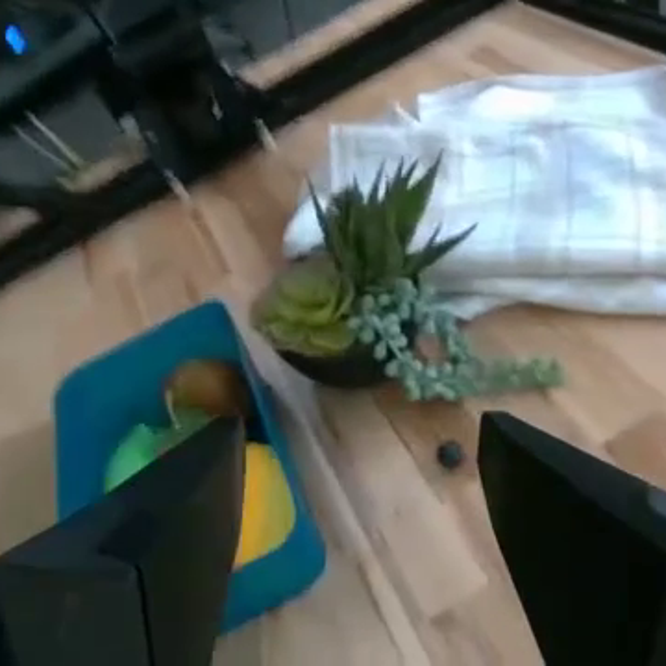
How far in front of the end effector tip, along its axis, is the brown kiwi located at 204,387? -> 24.2 centimetres.
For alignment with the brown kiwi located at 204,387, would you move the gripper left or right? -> Left.
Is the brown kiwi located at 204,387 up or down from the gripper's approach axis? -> Down.
